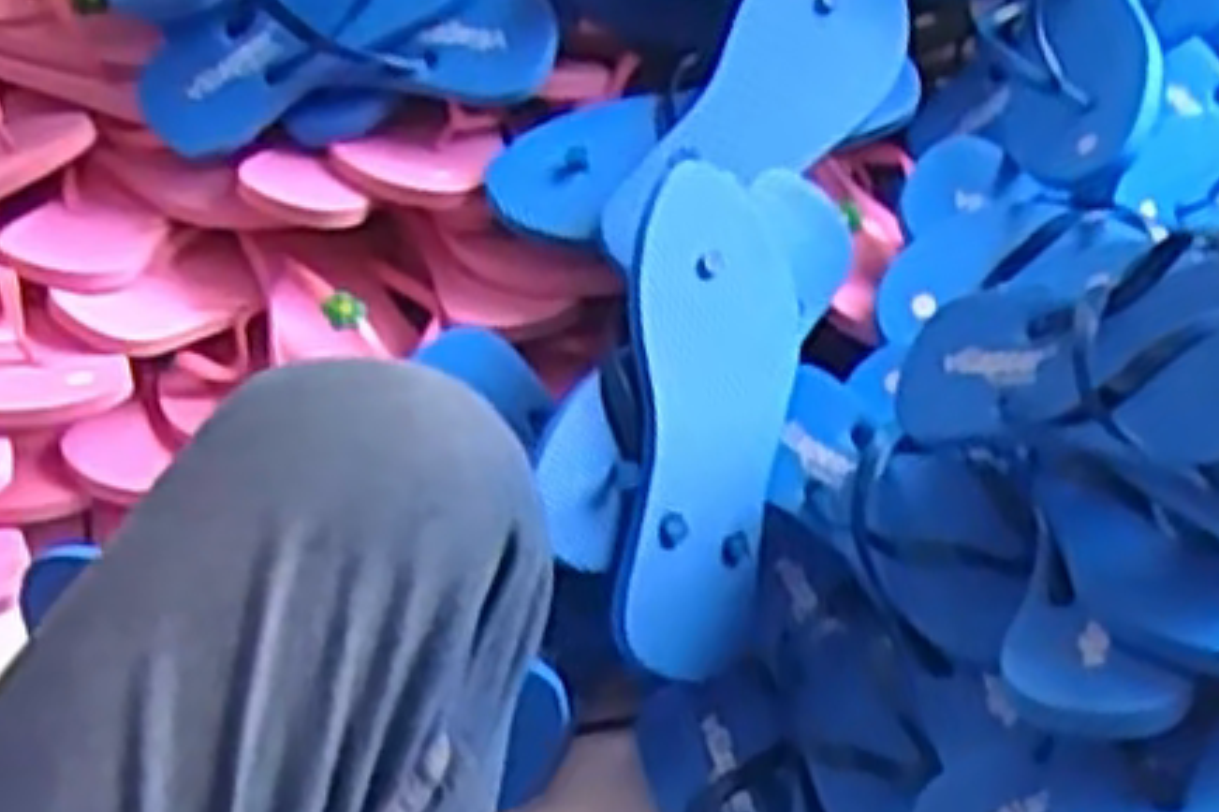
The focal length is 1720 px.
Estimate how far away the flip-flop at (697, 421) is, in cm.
81.3
